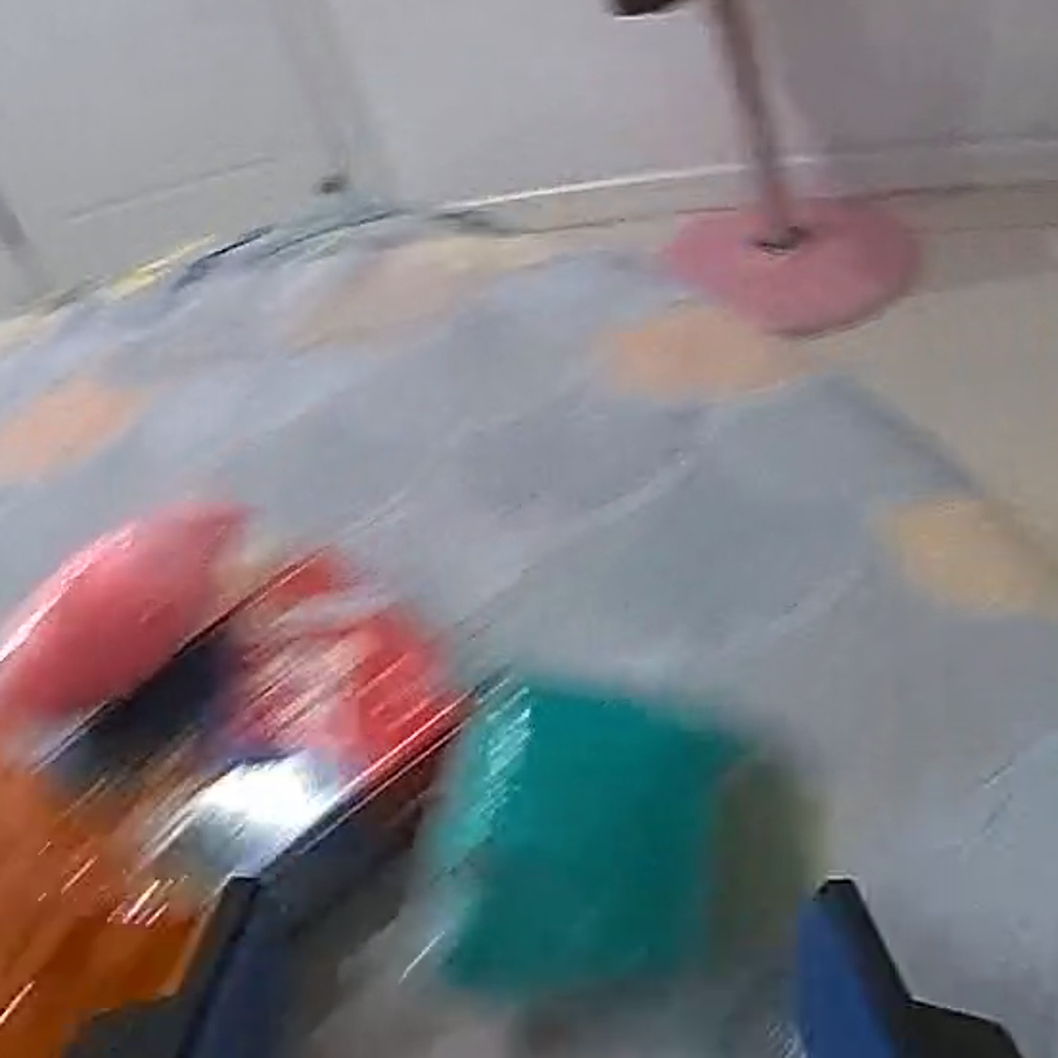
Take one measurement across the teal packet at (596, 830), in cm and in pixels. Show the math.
Real size: about 4.8 cm
Edge pixels: (546, 1003), (635, 696)
Size in the image = sqrt((635 - 546)^2 + (1003 - 696)^2) = 320 px
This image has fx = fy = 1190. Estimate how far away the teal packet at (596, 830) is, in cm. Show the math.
Distance from the camera = focal length * real size / size in the image = 1190 * 4.8 / 320 = 17.9 cm
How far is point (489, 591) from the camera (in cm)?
23.3
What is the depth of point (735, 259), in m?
1.62
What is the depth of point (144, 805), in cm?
19.6
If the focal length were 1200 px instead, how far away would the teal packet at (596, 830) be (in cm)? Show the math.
Distance from the camera = focal length * real size / size in the image = 1200 * 4.8 / 320 = 18.0 cm
